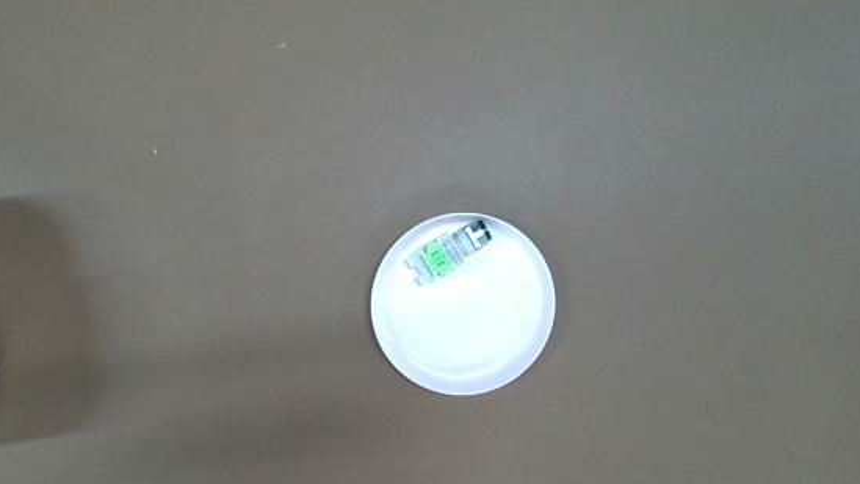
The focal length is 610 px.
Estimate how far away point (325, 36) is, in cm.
59.7
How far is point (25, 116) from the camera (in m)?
0.62
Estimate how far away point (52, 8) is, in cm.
60.3
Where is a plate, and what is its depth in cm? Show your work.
Position in the image: (466, 332)
Edge pixels: (372, 303), (555, 303)
Apparent size = 555 - 372 = 183 px
Physical size ≈ 18.5 cm
Distance = focal length * physical size / apparent size = 610 * 18.5 / 183 = 61.7 cm
